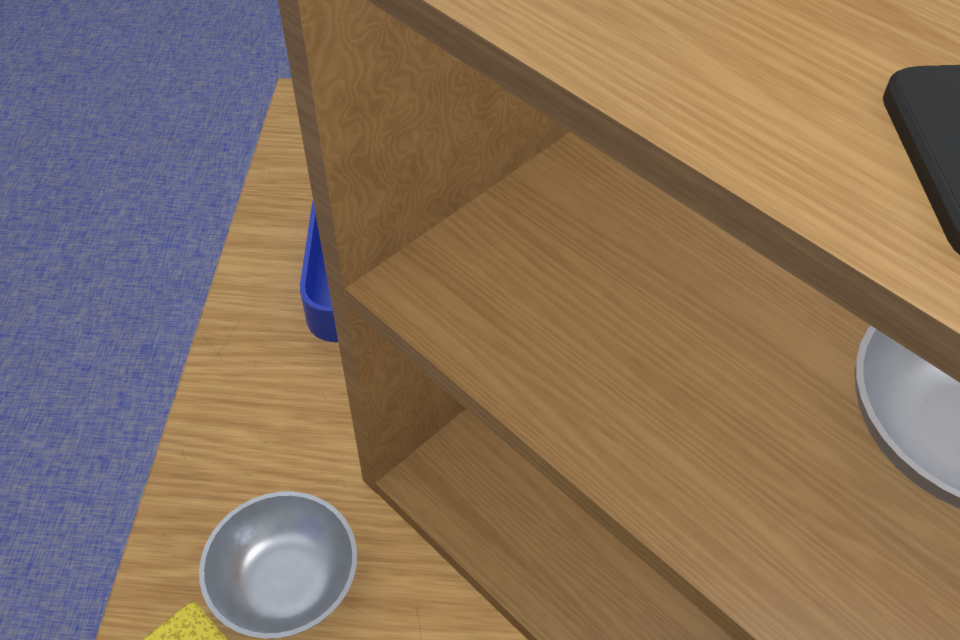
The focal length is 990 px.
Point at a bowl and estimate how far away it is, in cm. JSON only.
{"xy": [278, 565], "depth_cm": 62.5}
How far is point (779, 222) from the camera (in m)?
0.25
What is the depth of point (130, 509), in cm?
136.1
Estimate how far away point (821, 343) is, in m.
0.47
